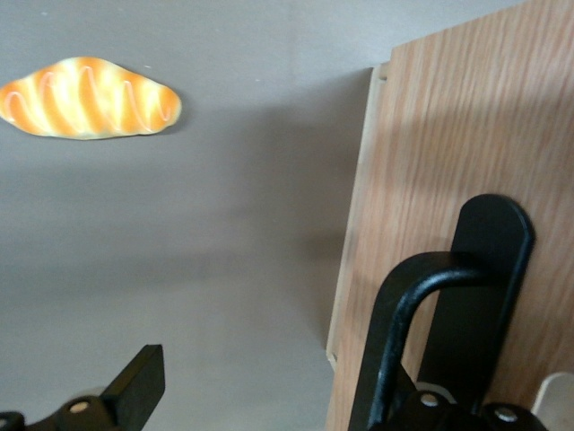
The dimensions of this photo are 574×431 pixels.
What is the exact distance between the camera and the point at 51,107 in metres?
0.265

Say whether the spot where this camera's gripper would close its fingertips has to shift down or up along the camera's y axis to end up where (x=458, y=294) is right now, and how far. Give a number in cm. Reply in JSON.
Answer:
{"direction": "up", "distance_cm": 2.4}

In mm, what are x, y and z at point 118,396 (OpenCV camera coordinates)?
(-55, 56, 111)

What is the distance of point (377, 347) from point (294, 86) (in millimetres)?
273

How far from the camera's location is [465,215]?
133mm

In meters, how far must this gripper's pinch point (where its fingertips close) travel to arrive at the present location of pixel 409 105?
0.135

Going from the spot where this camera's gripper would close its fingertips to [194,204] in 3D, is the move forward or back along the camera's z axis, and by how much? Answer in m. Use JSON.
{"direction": "forward", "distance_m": 0.181}

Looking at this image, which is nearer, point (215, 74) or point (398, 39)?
point (215, 74)

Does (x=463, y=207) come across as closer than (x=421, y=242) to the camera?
Yes

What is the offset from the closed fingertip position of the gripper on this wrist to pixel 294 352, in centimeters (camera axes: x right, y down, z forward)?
(1.8, 10.8, 26.0)

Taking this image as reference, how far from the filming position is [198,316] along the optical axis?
382mm

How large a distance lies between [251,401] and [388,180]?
0.363 metres

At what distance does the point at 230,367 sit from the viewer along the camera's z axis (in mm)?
411

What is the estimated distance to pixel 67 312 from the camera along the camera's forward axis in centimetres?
35.0

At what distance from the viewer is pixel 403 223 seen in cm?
17.4

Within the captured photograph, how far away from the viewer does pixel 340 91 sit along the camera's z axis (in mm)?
342

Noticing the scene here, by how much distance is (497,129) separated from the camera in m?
0.127

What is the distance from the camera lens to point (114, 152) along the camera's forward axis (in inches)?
12.41

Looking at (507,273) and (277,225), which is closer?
(507,273)

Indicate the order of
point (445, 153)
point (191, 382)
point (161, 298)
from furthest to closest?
point (191, 382) → point (161, 298) → point (445, 153)

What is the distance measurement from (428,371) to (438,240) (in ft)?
0.183

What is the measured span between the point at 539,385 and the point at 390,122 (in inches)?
5.42

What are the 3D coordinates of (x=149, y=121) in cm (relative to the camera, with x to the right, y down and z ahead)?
(-11.8, -8.3, 29.0)

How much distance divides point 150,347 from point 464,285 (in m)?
0.123

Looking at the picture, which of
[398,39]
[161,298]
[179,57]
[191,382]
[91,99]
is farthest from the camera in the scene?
[191,382]

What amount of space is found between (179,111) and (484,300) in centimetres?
27.5

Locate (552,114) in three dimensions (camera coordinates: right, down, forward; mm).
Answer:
(83, -33, 109)
